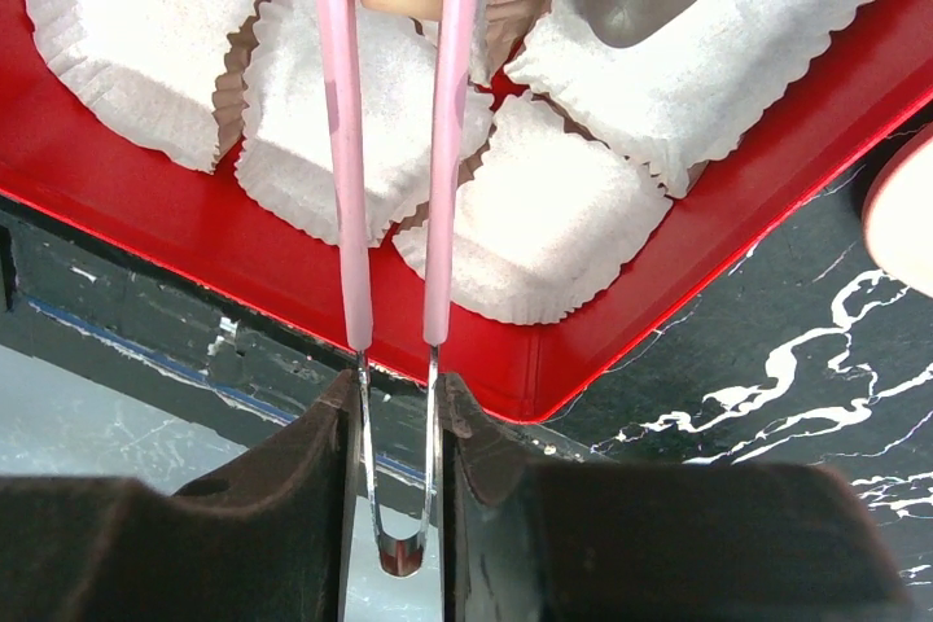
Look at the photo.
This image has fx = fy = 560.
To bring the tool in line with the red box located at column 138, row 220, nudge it left.
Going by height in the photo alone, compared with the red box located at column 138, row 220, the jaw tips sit lower.
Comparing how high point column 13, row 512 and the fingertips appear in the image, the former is lower.
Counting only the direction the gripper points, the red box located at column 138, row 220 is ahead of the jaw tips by 5.7 centimeters.
